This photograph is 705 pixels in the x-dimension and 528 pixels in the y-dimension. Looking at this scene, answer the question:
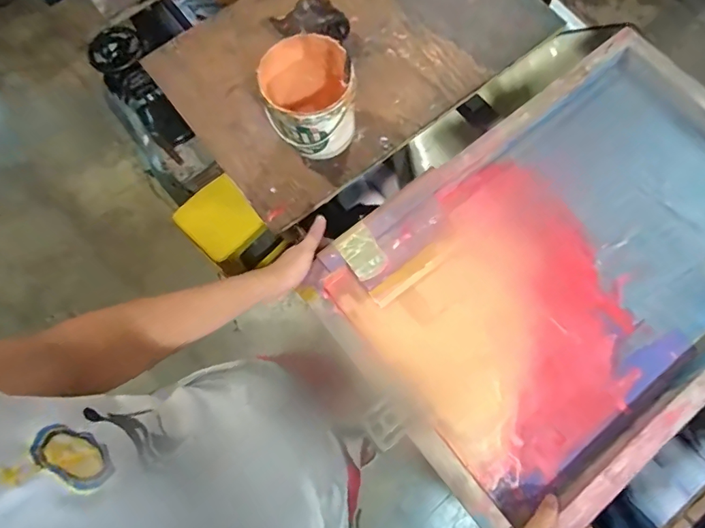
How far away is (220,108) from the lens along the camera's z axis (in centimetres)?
73.4

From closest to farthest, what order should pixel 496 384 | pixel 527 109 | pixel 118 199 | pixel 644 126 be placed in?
pixel 496 384, pixel 527 109, pixel 644 126, pixel 118 199

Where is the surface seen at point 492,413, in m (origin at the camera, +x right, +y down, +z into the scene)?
(0.182, 0.193, 0.549)

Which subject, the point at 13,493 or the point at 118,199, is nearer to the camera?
the point at 13,493

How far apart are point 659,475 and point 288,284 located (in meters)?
1.232

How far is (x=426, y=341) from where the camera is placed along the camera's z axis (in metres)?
0.589

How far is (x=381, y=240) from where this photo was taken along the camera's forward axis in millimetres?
587

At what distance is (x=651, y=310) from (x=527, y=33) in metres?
0.516

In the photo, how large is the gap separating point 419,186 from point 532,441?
14.34 inches

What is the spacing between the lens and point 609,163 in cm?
64.6

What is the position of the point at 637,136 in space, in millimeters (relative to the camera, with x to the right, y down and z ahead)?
(487, -218, 721)

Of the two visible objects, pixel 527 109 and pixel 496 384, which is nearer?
pixel 496 384

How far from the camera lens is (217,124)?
0.732 metres

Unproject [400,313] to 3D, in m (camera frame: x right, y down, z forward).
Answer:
(0.069, 0.070, 0.609)

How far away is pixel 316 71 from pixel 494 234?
0.358 metres

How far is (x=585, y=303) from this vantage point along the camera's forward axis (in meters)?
0.575

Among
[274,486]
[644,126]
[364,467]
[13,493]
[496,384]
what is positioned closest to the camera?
[13,493]

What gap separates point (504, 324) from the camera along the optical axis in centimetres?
56.7

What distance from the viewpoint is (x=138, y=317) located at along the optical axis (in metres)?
0.473

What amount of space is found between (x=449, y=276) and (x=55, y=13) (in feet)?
7.492

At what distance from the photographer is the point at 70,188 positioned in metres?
1.918

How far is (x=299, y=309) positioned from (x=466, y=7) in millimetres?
1122

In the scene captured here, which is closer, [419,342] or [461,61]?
[419,342]
